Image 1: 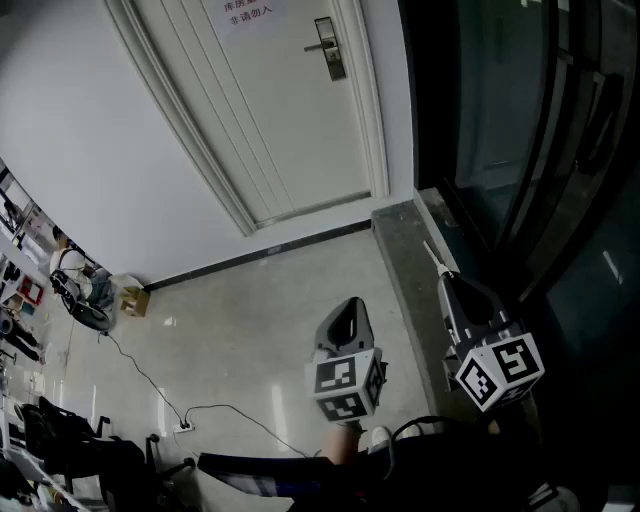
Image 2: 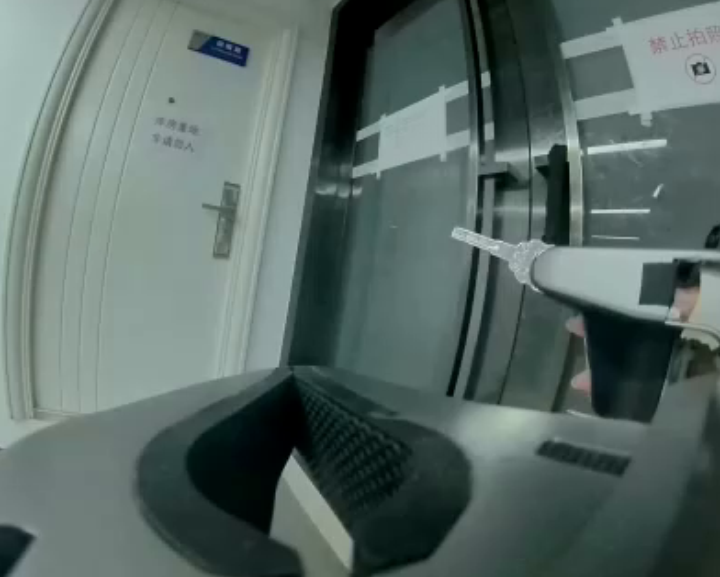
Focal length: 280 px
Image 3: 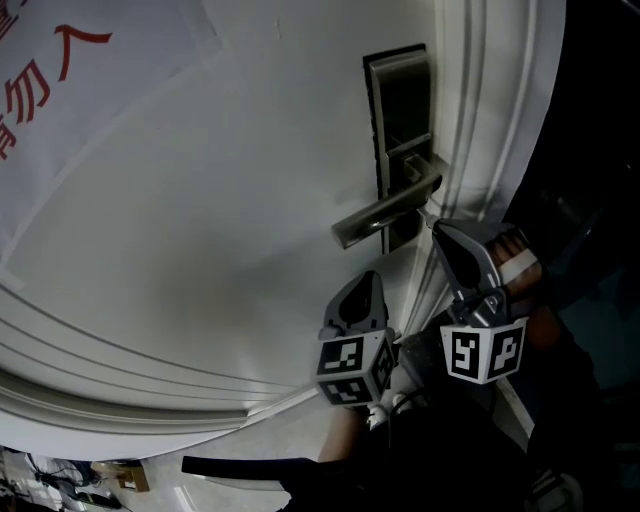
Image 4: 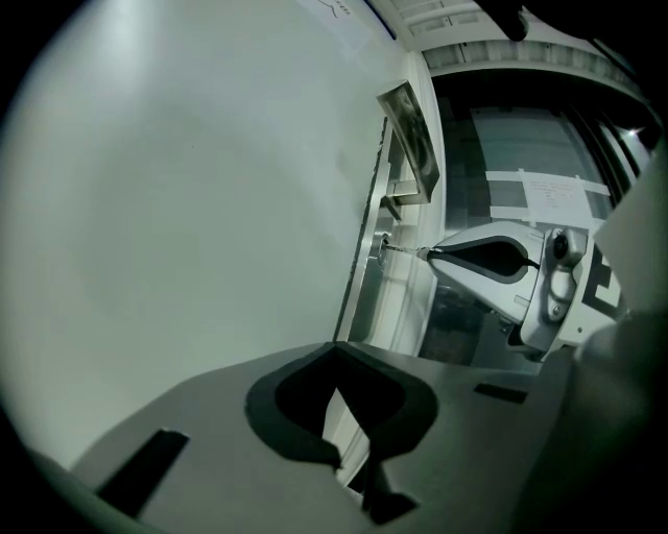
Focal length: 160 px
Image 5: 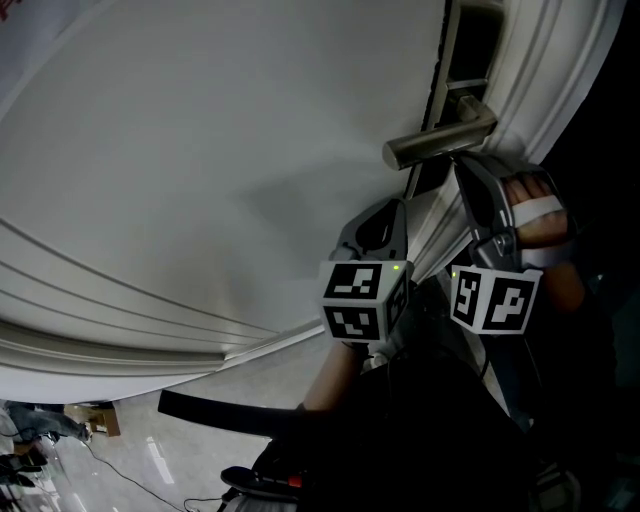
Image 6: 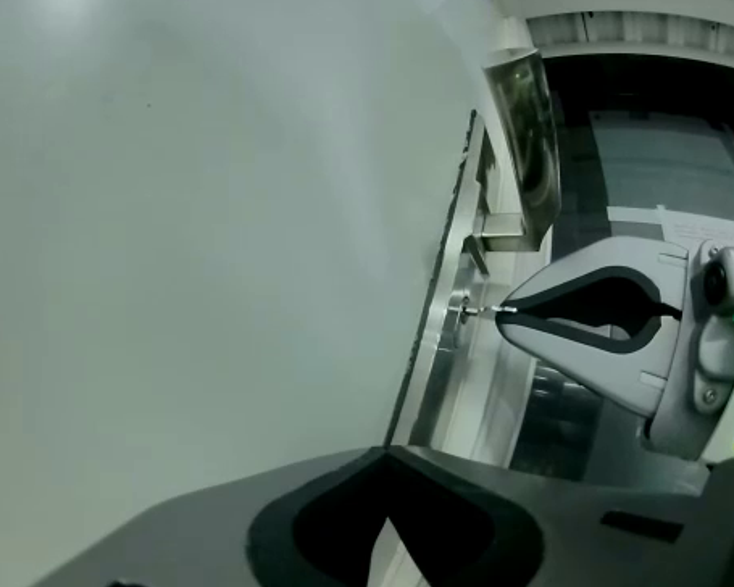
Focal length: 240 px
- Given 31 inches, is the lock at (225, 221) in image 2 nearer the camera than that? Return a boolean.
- false
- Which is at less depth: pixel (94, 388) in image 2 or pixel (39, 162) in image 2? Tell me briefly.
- Pixel (39, 162) in image 2 is nearer.
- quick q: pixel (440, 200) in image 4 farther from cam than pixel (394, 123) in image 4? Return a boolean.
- true
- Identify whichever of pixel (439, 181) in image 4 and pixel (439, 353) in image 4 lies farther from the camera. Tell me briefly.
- I think pixel (439, 353) in image 4.
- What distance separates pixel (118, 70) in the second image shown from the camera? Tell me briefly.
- It's about 24.6 inches away.
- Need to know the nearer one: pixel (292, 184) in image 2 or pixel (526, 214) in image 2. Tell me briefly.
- Pixel (526, 214) in image 2 is the nearer one.
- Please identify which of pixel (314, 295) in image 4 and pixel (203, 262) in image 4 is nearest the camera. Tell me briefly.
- That would be pixel (203, 262) in image 4.
